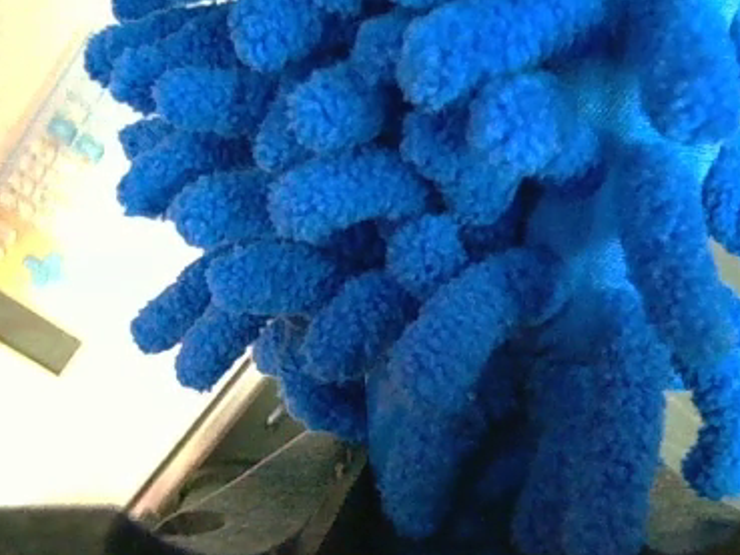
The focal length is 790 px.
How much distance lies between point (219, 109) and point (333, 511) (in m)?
0.045

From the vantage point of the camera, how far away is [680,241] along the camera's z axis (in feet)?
0.221

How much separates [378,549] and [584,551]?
0.030 metres

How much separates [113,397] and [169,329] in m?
0.306

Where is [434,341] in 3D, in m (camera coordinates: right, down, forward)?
(0.006, 0.006, 0.076)

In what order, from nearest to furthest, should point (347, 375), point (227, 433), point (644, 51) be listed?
point (644, 51) → point (347, 375) → point (227, 433)

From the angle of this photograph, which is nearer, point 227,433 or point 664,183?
point 664,183

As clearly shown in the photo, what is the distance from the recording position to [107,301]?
14.58 inches

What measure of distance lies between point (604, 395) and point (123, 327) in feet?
1.082

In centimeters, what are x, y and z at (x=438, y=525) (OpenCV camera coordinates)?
(0.8, 2.8, 8.8)

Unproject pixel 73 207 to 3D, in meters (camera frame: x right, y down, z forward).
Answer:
(-0.126, -0.030, 0.358)

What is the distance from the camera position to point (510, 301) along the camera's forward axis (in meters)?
0.075

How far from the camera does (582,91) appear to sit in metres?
0.070

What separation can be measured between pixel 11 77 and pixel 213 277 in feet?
1.020

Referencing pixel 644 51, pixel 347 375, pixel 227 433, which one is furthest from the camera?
pixel 227 433

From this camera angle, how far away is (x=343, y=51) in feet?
0.275

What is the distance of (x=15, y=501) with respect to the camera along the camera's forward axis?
0.411 metres

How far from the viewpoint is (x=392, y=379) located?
0.082 m

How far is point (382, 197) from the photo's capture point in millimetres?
80

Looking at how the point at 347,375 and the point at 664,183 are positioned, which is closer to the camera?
the point at 664,183

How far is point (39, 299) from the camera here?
0.369 metres
